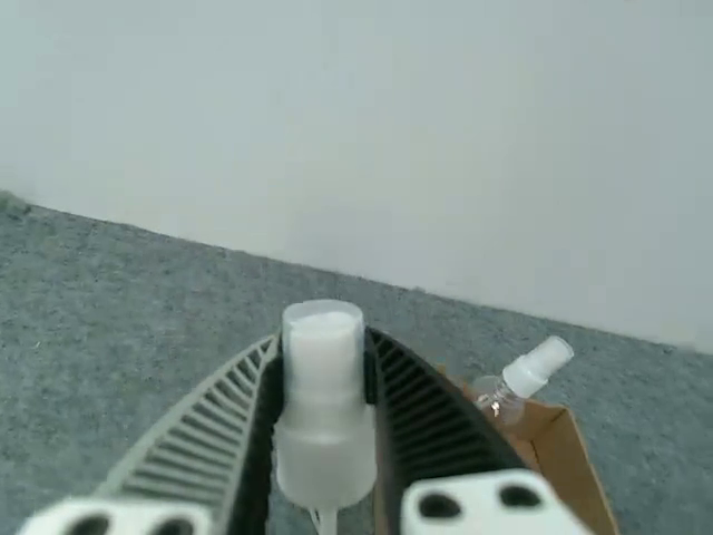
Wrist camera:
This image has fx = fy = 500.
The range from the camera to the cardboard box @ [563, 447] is 0.45 meters.
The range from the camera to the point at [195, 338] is 0.43 meters.
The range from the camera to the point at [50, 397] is 0.35 meters.
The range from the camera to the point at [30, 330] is 0.39 meters.
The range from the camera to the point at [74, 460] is 0.33 meters.
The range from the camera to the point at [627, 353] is 0.66 meters.
